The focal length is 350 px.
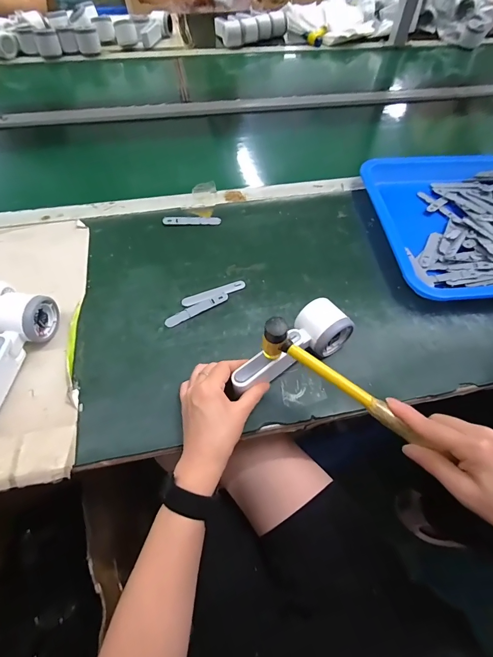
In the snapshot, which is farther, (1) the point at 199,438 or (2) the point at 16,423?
(2) the point at 16,423

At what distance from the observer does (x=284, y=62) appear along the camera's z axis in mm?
1161

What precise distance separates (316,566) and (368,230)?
494 mm

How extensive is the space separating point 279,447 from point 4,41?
48.09 inches

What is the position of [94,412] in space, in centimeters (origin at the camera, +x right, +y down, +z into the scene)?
(-17.6, 9.8, 40.5)

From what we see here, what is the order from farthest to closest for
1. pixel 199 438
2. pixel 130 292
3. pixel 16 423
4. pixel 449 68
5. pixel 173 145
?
pixel 449 68, pixel 173 145, pixel 130 292, pixel 16 423, pixel 199 438

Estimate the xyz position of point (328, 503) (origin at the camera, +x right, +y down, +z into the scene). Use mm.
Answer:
(105, 224, 446)

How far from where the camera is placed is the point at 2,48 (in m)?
0.924

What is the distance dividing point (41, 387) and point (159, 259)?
24.2 centimetres

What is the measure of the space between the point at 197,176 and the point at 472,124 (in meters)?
1.459

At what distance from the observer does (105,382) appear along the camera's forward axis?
1.397ft

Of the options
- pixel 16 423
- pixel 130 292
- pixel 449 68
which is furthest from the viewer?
pixel 449 68

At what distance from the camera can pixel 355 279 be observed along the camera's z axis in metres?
0.527

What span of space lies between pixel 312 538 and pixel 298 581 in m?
0.048

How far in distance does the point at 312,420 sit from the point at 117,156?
0.858 meters

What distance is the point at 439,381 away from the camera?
431 mm

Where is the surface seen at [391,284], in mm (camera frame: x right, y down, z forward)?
(215, -65, 518)

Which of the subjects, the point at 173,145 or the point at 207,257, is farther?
the point at 173,145

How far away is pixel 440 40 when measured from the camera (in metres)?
1.111

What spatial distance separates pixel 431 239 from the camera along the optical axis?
1.842 feet

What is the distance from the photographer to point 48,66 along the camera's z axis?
38.45 inches

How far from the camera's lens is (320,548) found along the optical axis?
0.417m

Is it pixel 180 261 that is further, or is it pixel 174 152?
pixel 174 152
